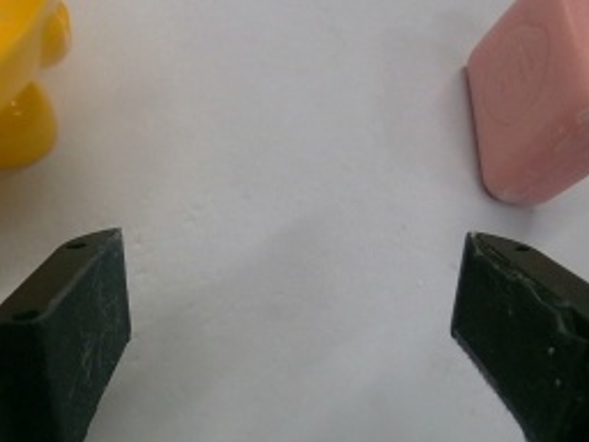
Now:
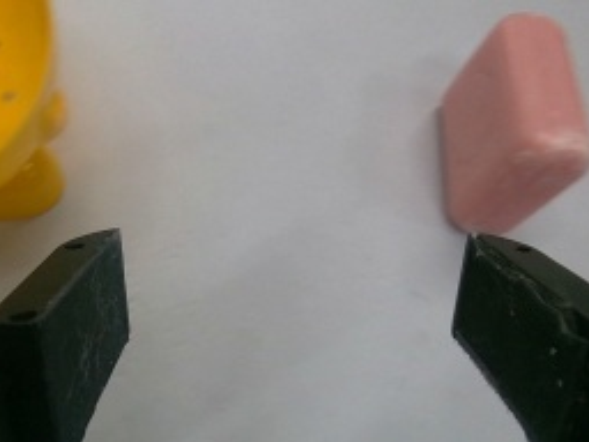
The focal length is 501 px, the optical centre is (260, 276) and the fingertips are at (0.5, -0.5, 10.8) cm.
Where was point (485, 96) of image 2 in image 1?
[531, 50]
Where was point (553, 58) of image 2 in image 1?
out of view
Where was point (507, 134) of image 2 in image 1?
[565, 90]
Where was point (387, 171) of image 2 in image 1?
[416, 133]
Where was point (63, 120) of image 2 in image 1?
[67, 42]
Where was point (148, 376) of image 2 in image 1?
[150, 373]
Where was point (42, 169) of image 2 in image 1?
[32, 109]
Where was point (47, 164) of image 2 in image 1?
[38, 104]
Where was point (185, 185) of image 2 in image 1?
[198, 138]
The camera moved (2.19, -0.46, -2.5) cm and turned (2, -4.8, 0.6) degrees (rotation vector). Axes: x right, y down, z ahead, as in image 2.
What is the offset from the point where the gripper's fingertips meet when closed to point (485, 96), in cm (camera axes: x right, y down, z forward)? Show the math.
Match in image 1: (531, 50)
Lens distortion: small
With the camera's turn undone = (531, 50) rotated by (-2, 4.8, -0.6) degrees = (581, 57)
Disparity in x = 581 - 485 = 96 px
Pixels from centre = 581 - 260 = 321 px
Depth = (focal length × move right - pixels from centre × move ahead) / disparity = (501 × 2.19 - 321 × (-2.5)) / 96 = (1097.19 - (-802.5)) / 96 = 1899.69 / 96 = 19.8 cm
Right of the camera = (x - centre x) × depth / focal length = (485 - 260) × 19.8 / 501 = 8.9 cm
Down from the camera = (y - centre y) × depth / focal length = (96 - 276) × 19.8 / 501 = -7.1 cm
From the fingertips = (right, down, depth) - fingertips = (8.9, -7.1, 19.8) - (0.5, -0.5, 10.8) = (8.4, -6.6, 9.0) cm
Between the fingers? no
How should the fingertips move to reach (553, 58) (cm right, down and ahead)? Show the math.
Match in image 1: out of view, so can't triangulate
Depth by eye ≈ 18.5 cm
Right of the camera = (x - centre x) × depth / focal length = (553 - 260) × 18.5 / 501 = 10.8 cm
Down from the camera = (y - centre y) × depth / focal length = (58 - 276) × 18.5 / 501 = -8.0 cm
From the fingertips = (right, down, depth) - fingertips = (10.8, -8.0, 18.5) - (0.5, -0.5, 10.8) = (10.3, -7.5, 7.7) cm
Between the fingers? no
